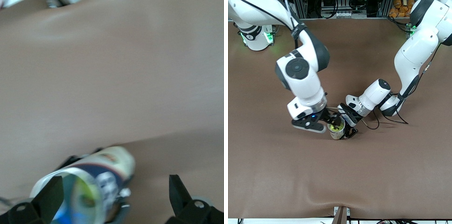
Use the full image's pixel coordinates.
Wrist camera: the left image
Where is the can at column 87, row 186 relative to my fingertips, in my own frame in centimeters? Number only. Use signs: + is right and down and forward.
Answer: (-2.9, 1.3, 1.0)
